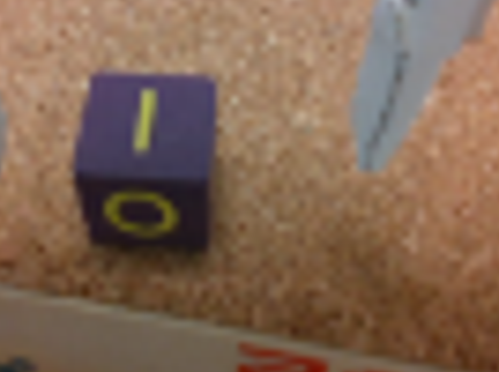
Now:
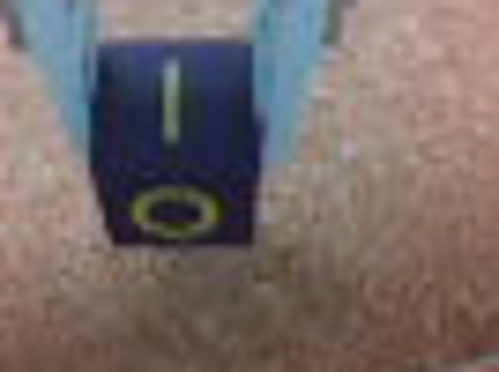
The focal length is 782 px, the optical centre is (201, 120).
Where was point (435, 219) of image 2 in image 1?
[334, 207]
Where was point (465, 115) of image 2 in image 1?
[421, 132]
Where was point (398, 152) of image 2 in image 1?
[339, 138]
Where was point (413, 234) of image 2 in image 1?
[306, 211]
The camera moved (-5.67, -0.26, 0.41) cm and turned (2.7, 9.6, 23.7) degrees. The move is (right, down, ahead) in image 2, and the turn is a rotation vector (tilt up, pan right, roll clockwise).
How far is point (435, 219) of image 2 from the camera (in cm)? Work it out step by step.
Match in image 1: (334, 207)
Lens distortion: small
With the camera's turn undone = (334, 207) rotated by (-2.7, -9.6, -23.7) degrees = (236, 208)
Parallax in x = 236 - 435 = -199 px
Pixels from centre = 236 - 201 = 35 px
Depth = (focal length · move right - pixels from centre · move ahead) / parallax = (782 · (-5.67) - 35 · 0.41) / (-199) = (-4433.94 - 14.35) / (-199) = -4448.29 / (-199) = 22.4 cm
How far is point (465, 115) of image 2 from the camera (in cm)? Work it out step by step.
Match in image 1: (421, 132)
Lens distortion: small
With the camera's turn undone = (421, 132) rotated by (-2.7, -9.6, -23.7) degrees = (282, 107)
Parallax in x = 282 - 465 = -183 px
Pixels from centre = 282 - 201 = 81 px
Depth = (focal length · move right - pixels from centre · move ahead) / parallax = (782 · (-5.67) - 81 · 0.41) / (-183) = (-4433.94 - 33.21) / (-183) = -4467.15 / (-183) = 24.4 cm
